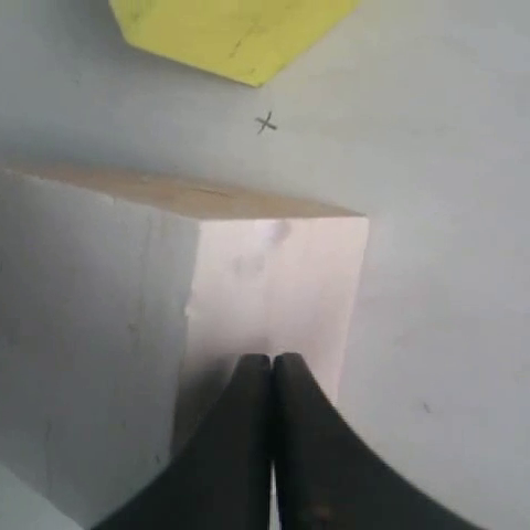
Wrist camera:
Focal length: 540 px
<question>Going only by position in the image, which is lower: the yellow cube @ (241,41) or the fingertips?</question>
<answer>The fingertips are lower in the image.</answer>
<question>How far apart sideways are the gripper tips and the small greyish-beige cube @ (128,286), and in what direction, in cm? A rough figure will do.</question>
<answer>Close to 3 centimetres to the left.</answer>
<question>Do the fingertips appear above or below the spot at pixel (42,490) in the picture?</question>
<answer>In the picture, the fingertips are above the spot at pixel (42,490).</answer>
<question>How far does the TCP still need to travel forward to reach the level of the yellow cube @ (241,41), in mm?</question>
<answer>Close to 68 millimetres.</answer>
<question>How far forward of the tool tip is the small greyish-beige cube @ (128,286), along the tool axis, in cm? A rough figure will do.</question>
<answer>About 1 centimetre.</answer>
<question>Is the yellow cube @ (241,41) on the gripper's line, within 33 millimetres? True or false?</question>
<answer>false</answer>
